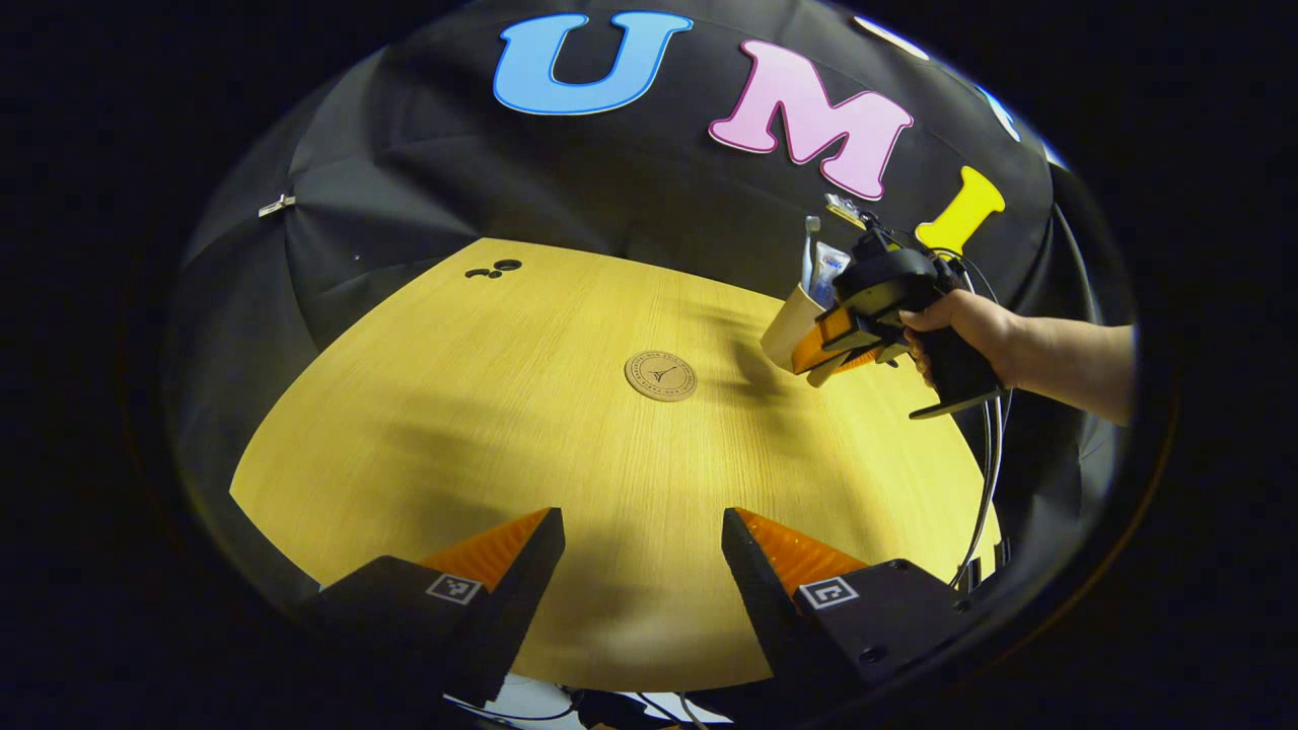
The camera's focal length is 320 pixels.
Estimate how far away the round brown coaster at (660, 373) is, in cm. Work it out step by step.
Actual size ≈ 8.9 cm
Opposite edges: (626, 376), (695, 376)
Size in the image = 695 - 626 = 69 px
Distance from the camera = focal length * actual size / size in the image = 320 * 8.9 / 69 = 41.3 cm
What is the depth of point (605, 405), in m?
0.337
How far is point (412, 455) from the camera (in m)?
0.228
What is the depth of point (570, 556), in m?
0.205
